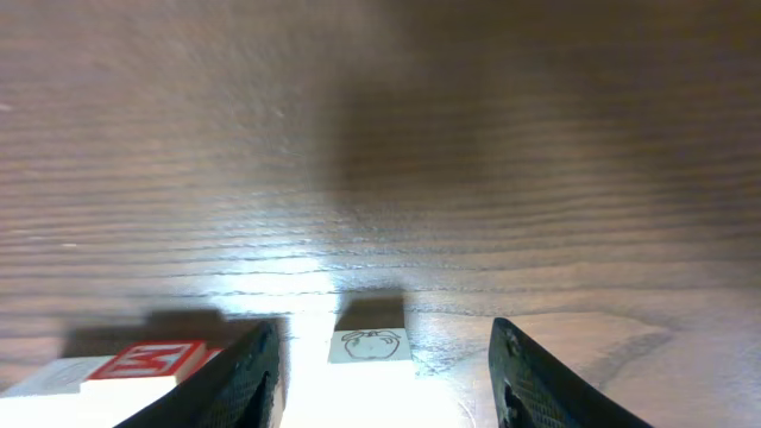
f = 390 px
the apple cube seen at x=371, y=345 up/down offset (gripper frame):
3.5 centimetres down.
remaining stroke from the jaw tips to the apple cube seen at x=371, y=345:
4.0 centimetres.
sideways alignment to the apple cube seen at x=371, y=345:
0.2 centimetres to the left.
